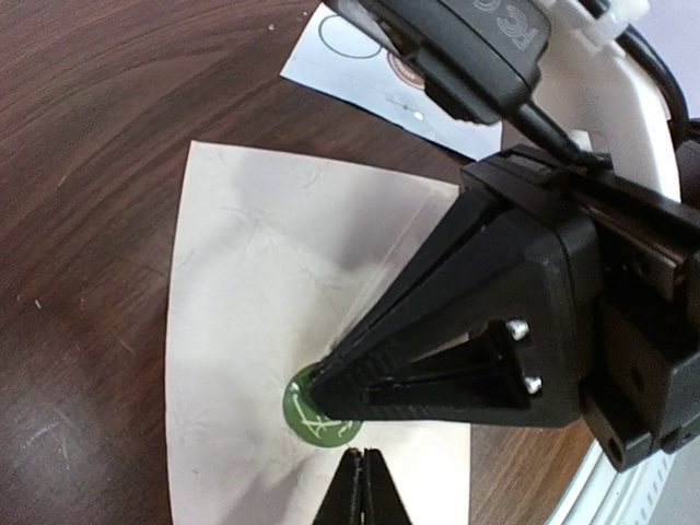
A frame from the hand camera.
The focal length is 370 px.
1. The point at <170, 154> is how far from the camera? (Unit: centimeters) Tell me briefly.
Roughly 11.4 cm.
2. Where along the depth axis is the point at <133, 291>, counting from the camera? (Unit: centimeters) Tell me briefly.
Looks like 10.2 cm.
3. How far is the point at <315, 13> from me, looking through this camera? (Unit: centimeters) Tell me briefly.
Roughly 15.2 cm.
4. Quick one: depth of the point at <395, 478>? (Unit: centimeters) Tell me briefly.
Close to 12.1 cm.
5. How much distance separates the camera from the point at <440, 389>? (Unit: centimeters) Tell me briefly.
It's roughly 10.5 cm from the lens.
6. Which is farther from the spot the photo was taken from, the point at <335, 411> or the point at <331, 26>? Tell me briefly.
Looks like the point at <331, 26>.
